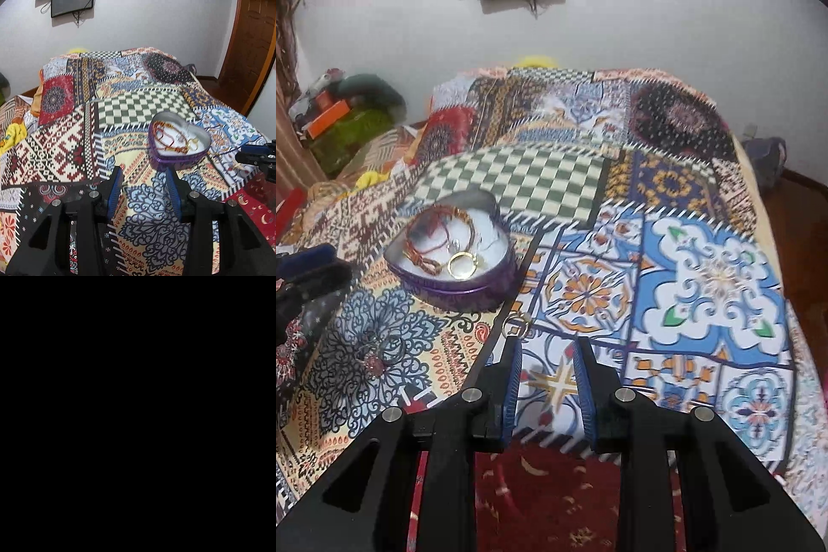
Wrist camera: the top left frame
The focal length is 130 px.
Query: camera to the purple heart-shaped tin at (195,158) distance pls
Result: The purple heart-shaped tin at (195,158) sits about 16.4 centimeters away.
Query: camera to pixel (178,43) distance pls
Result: Pixel (178,43) sits about 124.7 centimeters away.
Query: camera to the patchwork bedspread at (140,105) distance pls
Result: The patchwork bedspread at (140,105) sits about 26.3 centimeters away.
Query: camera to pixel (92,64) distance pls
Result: Pixel (92,64) sits about 50.2 centimeters away.
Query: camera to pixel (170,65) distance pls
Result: Pixel (170,65) sits about 60.1 centimeters away.
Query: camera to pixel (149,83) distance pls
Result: Pixel (149,83) sits about 41.2 centimeters away.
